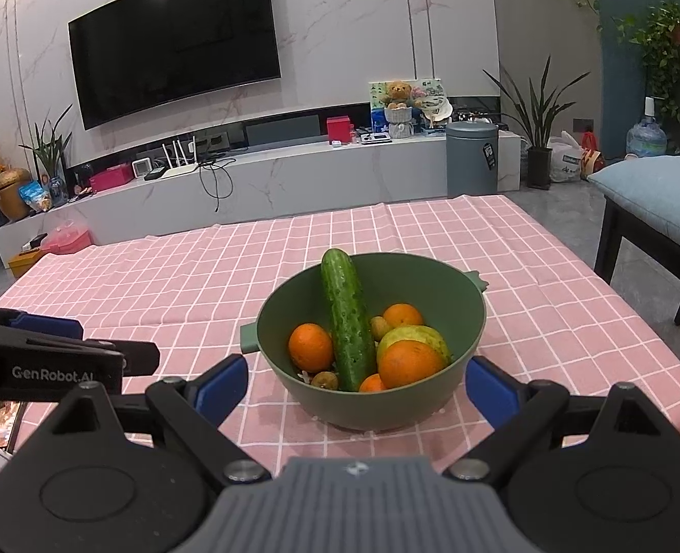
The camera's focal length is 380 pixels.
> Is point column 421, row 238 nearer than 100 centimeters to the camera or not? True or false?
true
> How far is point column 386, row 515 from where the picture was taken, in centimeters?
around 4.7 centimeters
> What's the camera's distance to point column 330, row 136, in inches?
around 74.3 inches
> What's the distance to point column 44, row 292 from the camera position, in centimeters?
around 63.0 centimeters
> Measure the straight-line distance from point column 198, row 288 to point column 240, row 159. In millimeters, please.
around 1474 millimeters
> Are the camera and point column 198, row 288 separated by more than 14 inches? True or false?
true
